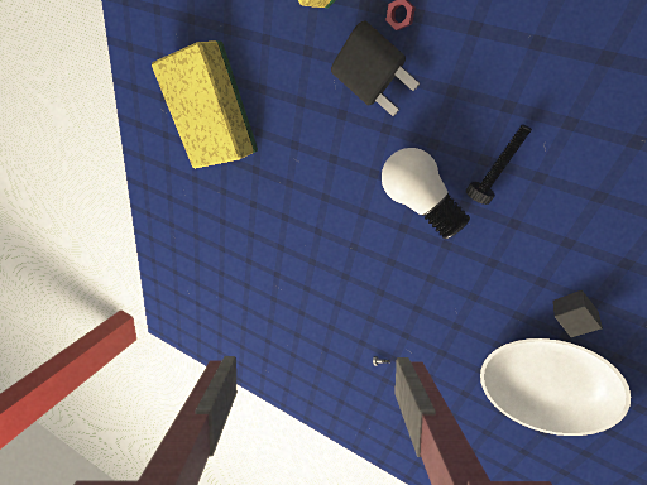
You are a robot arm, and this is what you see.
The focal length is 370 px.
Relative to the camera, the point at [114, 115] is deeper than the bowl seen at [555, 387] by 41.5 inches.
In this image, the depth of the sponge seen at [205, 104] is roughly 12.5 inches.
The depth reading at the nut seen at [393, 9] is 9.6 inches.
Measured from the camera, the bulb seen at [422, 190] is 10.3 inches away.
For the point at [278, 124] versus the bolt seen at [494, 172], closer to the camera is the bolt seen at [494, 172].
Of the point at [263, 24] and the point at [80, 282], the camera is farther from the point at [80, 282].
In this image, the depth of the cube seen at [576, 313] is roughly 10.6 inches.
